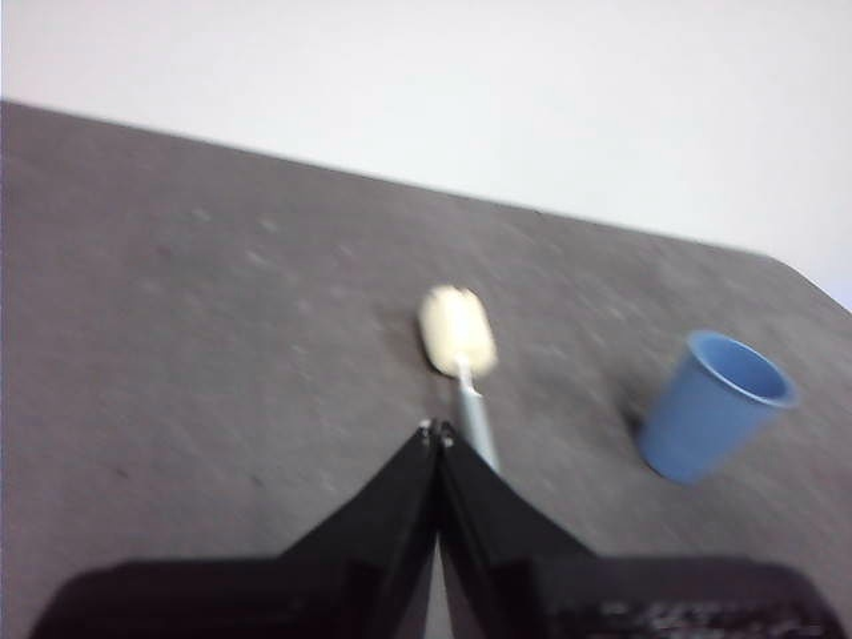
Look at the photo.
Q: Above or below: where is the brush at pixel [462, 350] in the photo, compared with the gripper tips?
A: above
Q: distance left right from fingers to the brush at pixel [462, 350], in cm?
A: 2.1 cm right
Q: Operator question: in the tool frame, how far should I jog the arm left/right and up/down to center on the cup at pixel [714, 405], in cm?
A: 20.2 cm right / 14.1 cm down
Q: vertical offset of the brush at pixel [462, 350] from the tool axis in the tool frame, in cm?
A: 12.0 cm down
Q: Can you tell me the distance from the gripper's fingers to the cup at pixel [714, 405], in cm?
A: 37.1 cm
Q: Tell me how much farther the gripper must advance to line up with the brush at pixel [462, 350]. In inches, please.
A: 13.0 in
